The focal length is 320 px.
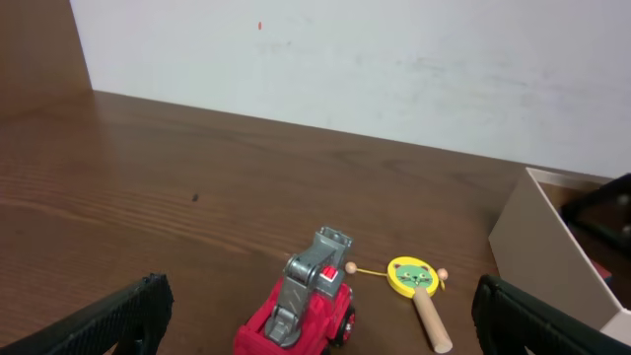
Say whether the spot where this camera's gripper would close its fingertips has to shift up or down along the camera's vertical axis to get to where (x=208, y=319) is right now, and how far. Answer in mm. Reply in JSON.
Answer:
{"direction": "down", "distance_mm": 82}

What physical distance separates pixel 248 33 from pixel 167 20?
0.152 m

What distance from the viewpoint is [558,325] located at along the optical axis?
0.209 feet

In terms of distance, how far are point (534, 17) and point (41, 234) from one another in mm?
690

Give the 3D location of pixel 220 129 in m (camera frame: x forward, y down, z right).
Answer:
(0.568, -0.087, -0.173)

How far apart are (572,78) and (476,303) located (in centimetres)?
59.0

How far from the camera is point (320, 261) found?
0.208 m

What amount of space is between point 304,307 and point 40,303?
0.224 meters

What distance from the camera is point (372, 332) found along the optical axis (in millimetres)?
267

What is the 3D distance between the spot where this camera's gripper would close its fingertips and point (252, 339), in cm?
12.6

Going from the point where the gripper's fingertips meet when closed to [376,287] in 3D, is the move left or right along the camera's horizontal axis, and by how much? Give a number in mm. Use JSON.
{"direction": "right", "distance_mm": 57}

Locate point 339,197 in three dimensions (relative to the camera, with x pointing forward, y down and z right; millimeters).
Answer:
(431, 25, 29)

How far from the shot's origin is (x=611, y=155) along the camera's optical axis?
566mm

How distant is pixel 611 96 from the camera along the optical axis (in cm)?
51.5

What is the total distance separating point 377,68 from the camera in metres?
0.548

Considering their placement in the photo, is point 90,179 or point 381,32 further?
point 381,32

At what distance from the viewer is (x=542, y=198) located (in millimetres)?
298

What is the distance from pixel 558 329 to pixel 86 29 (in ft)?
2.581

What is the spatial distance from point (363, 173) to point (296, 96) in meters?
0.208

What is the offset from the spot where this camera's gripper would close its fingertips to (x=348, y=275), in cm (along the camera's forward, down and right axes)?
(22.2, 6.2, 3.1)

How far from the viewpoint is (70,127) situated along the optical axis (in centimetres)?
51.5

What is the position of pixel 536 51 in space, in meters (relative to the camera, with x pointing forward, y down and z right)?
(0.498, -0.200, 0.344)

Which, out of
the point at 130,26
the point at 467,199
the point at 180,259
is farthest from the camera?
the point at 130,26

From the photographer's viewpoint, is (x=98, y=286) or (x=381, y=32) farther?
(x=381, y=32)

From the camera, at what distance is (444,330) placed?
259mm

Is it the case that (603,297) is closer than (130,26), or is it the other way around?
(603,297)

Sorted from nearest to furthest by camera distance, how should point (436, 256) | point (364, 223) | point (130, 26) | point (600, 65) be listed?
point (436, 256) < point (364, 223) < point (600, 65) < point (130, 26)
